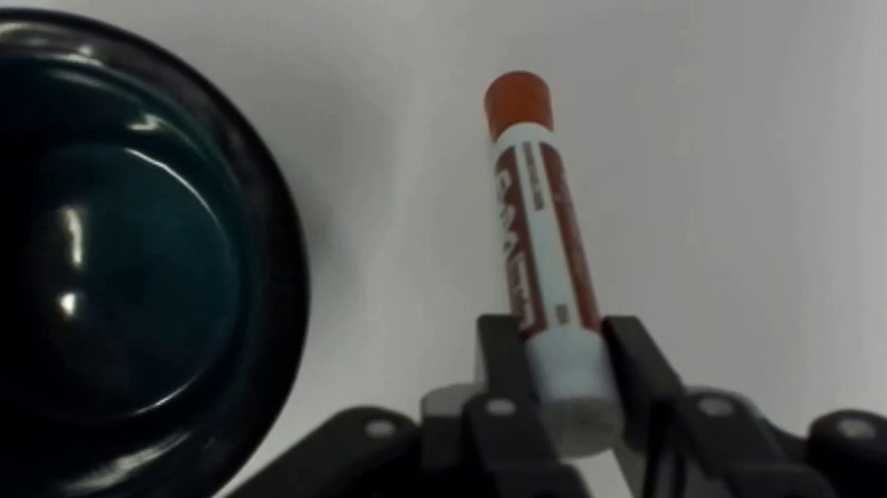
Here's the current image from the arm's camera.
To grasp the marker at pixel x=542, y=230, what opening width is needed?
about 0.7 inches
